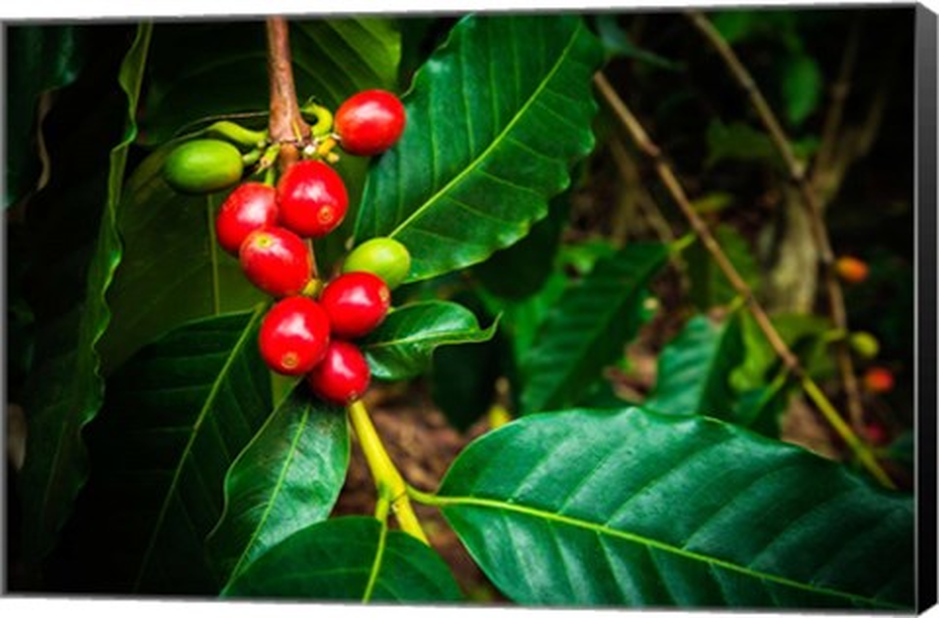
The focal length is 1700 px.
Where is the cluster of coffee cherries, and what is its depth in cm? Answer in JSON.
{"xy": [290, 266], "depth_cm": 32.7}
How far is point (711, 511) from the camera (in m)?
0.344
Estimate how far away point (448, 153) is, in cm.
37.8
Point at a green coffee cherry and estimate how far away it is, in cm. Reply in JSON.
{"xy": [202, 167], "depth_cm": 34.0}
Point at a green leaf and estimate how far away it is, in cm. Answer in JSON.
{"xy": [75, 300], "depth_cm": 38.5}
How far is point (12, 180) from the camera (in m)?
0.379
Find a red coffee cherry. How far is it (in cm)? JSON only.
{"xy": [294, 335], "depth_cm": 31.9}
